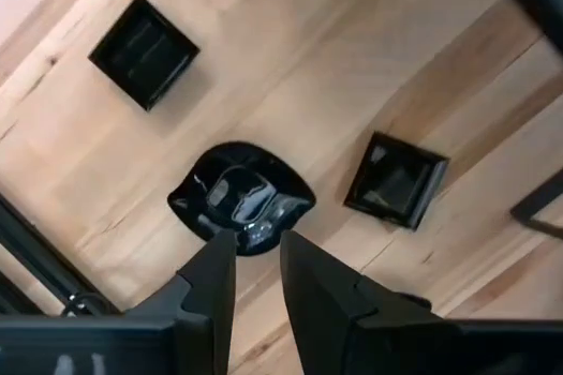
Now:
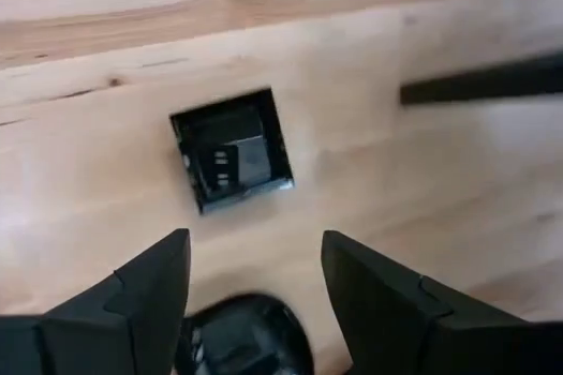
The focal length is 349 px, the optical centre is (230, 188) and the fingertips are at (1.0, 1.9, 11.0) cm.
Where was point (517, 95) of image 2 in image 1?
out of view
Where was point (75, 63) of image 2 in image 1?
[25, 65]
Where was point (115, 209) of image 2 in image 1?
[99, 148]
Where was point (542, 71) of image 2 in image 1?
out of view
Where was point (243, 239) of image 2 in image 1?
[198, 116]
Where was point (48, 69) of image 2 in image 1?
[14, 78]
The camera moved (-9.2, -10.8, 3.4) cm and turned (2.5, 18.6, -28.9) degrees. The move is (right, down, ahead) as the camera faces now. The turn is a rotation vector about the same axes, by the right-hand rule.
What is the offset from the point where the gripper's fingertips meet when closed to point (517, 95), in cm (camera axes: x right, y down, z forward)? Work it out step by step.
Same point in image 1: out of view, so can't triangulate
Depth: about 16.1 cm
Right of the camera: about 13.4 cm
Down from the camera: about -4.4 cm
From the fingertips = (right, down, depth) - fingertips = (13.4, -4.4, 16.1) - (1.0, 1.9, 11.0) = (12.4, -6.3, 5.1) cm
Would the fingertips close on that exact spot? no
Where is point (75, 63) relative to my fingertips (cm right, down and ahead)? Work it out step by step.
Same point in image 1: (25, 65)
Lens distortion: small
Without the rotation = (25, 65) rotated by (-2.5, -18.6, 28.9) degrees = (-42, -81)
Disparity in y = -81 - 63 = -144 px
Pixels from centre = -81 - 188 = -269 px
Depth = (focal length * move down - pixels from centre * move ahead) / disparity = (349 * (-10.8) - (-269) * 3.4) / (-144) = (-3769.2 - (-914.6)) / (-144) = -2854.6 / (-144) = 19.8 cm
Right of the camera = (x - centre x) * depth / focal length = (75 - 230) * 19.8 / 349 = -8.8 cm
Down from the camera = (y - centre y) * depth / focal length = (63 - 188) * 19.8 / 349 = -7.1 cm
From the fingertips = (right, down, depth) - fingertips = (-8.8, -7.1, 19.8) - (1.0, 1.9, 11.0) = (-9.8, -9.0, 8.8) cm
Would the fingertips close on that exact spot? no
